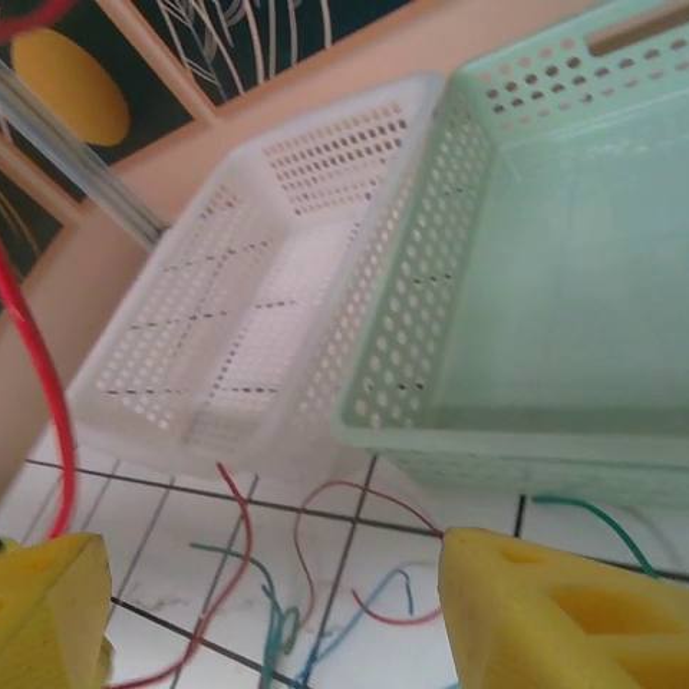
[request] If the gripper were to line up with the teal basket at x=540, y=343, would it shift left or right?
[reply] My answer: right.
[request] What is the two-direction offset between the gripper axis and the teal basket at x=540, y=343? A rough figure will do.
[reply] Move the gripper 7 in right and 3 in down.
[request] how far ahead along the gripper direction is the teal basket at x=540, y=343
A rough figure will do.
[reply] Around 10 in forward.
